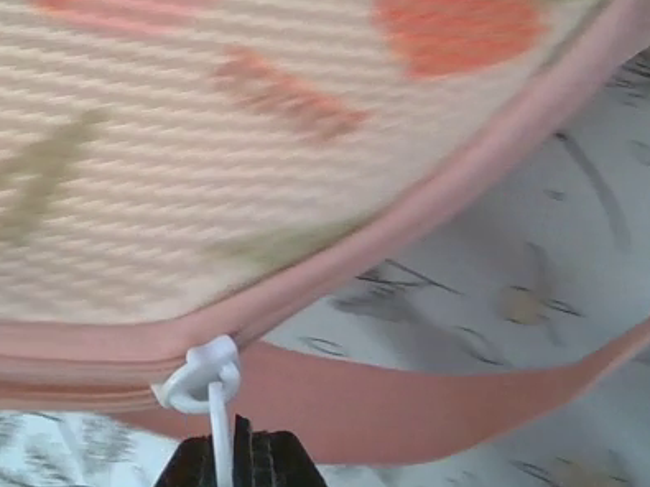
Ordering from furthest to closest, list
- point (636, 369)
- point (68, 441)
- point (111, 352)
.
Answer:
1. point (68, 441)
2. point (636, 369)
3. point (111, 352)

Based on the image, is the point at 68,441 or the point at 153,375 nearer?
the point at 153,375

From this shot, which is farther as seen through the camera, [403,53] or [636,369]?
[636,369]

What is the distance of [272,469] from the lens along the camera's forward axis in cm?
8.0

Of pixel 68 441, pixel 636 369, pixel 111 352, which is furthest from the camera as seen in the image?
pixel 68 441

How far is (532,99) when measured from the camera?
0.096m

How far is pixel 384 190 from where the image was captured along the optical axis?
0.091 meters

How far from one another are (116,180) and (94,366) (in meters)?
0.024

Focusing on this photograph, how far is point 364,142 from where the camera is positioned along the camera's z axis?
92 mm

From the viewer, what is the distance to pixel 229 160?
0.090 meters

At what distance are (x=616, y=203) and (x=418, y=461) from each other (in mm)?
69

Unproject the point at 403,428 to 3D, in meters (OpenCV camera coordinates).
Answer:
(0.017, 0.040, 0.158)

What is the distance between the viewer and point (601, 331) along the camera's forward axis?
0.504ft

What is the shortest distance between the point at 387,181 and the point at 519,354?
80 mm

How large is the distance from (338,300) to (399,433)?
0.108 feet

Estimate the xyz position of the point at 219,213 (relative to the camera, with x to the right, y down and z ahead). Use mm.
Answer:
(-13, -4, 88)

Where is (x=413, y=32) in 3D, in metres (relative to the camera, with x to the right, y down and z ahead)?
(0.011, -0.028, 0.095)

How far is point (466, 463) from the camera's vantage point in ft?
0.504

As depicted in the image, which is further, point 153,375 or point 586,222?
point 586,222

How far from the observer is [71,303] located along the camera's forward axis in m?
0.083

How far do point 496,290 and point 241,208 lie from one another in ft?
0.288

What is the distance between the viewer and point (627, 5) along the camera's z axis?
0.098 m
